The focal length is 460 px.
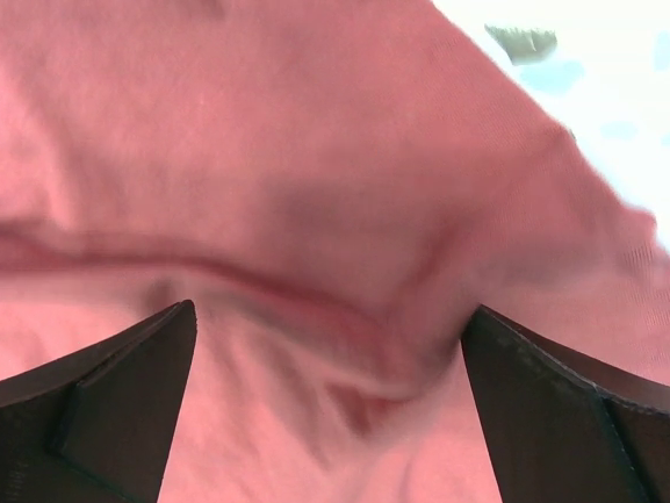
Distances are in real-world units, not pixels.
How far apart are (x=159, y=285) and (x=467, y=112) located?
11.8 centimetres

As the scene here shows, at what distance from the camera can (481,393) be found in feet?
0.424

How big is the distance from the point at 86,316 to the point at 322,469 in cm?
11.7

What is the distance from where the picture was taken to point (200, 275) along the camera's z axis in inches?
6.33

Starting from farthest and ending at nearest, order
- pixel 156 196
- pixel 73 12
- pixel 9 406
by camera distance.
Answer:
1. pixel 156 196
2. pixel 73 12
3. pixel 9 406

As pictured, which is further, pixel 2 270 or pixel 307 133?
pixel 2 270

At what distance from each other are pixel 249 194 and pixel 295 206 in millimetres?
15

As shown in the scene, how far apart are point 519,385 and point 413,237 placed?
6.0 centimetres

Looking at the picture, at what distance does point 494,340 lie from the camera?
120 mm

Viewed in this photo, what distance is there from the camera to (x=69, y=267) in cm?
16.5

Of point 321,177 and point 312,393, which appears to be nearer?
point 321,177

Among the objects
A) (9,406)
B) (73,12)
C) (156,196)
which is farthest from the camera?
(156,196)

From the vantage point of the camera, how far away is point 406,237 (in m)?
0.150

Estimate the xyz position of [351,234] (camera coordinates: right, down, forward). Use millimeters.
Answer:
(5, -6, 150)

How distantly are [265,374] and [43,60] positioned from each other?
0.129 metres

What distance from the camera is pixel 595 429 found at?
0.074 meters

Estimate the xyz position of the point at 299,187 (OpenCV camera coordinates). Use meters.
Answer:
(-0.011, -0.020, 0.144)

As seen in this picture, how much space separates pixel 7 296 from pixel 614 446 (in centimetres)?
19.8

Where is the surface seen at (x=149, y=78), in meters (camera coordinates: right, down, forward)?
(-0.055, -0.051, 0.134)

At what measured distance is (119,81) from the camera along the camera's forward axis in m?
0.135

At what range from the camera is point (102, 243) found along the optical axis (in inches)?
6.31

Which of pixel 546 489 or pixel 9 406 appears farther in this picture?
pixel 546 489

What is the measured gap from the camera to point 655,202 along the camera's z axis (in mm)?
139
